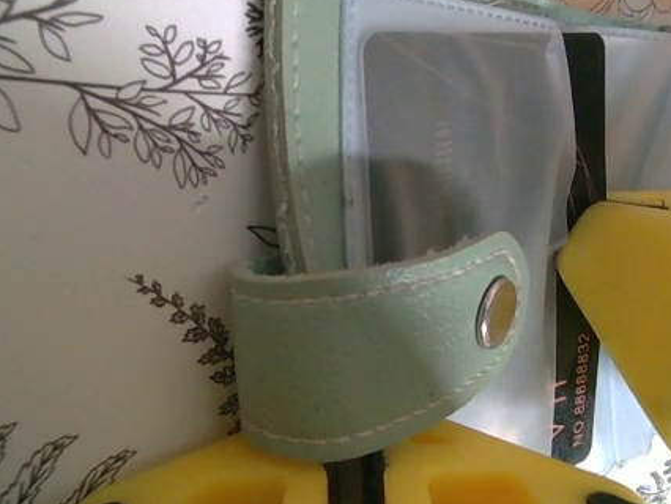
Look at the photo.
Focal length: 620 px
From the camera, how far is the spot at (350, 125) (mm)?
82 mm
What is the depth value of the open green wallet located at (309, 112) (mm)?
77 mm
I'd like the distance from the camera to the spot at (93, 226). I need it in mm.
67 mm
Give me the range from the camera to the spot at (218, 471). I need it in mm.
73 mm
what is distance of the spot at (394, 178) to the camera
I need it in mm.
88 mm
